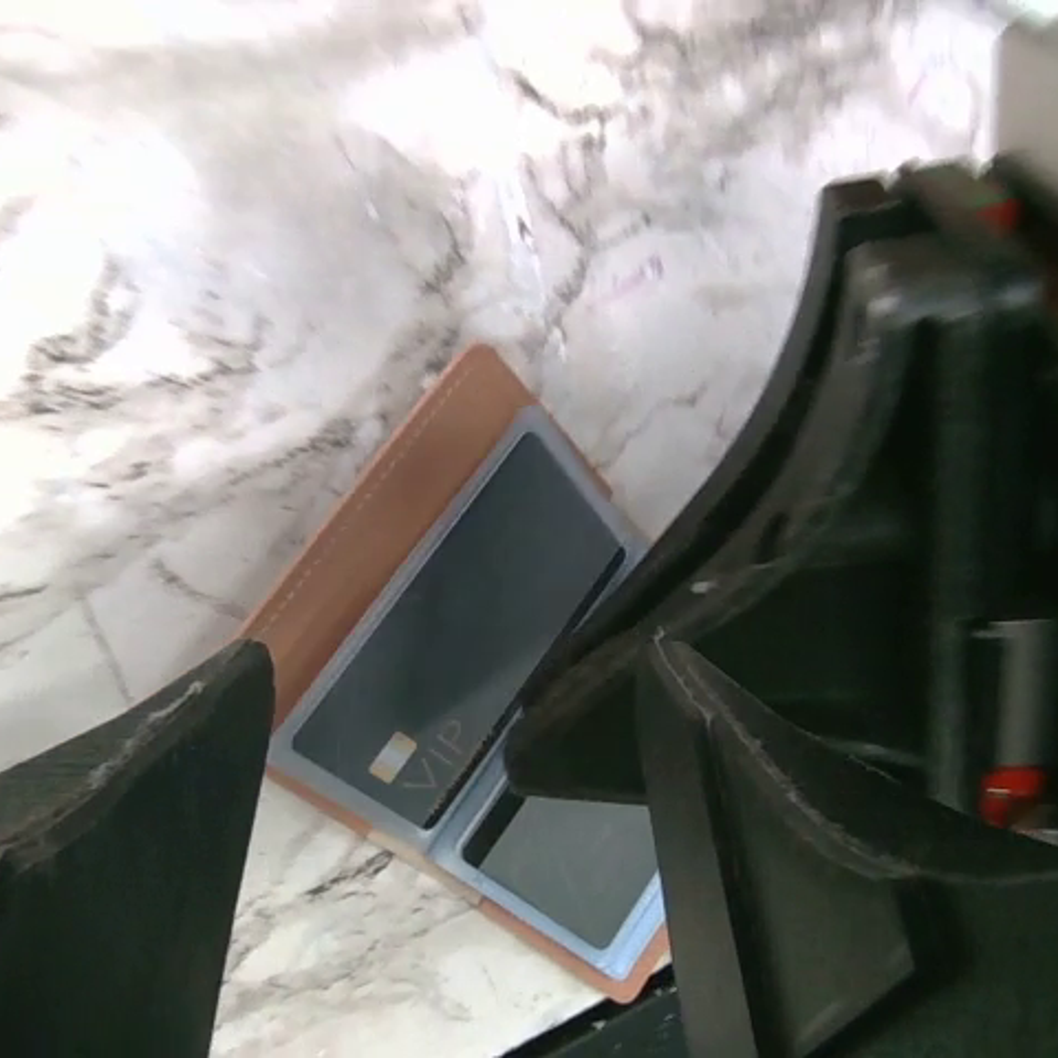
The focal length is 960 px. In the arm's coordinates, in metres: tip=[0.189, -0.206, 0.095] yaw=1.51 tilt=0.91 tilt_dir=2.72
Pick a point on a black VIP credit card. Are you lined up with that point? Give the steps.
Black VIP credit card: at (408, 715)
Spot straight below the gripper: (353, 618)
Offset right in the image: about 0.013 m
Offset up in the image: about -0.023 m
Image right, in the arm's axes = (cos(yaw), sin(yaw)) = (cos(1.51), sin(1.51)) = (0.061, 0.998)
Image up, in the arm's axes = (-sin(yaw), cos(yaw)) = (-0.998, 0.061)
Move = offset right * image right + offset up * image up = 0.013 * (0.061, 0.998) + (-0.023) * (-0.998, 0.061) = (0.024, 0.012) m
New position = tip + move = (0.189, -0.206) + (0.024, 0.012) = (0.213, -0.194) m
Distance to move = sqrt(0.024^2 + 0.012^2) = 0.027 m
Lined up (within 0.02 m)? 0.027 >= 0.02, so no
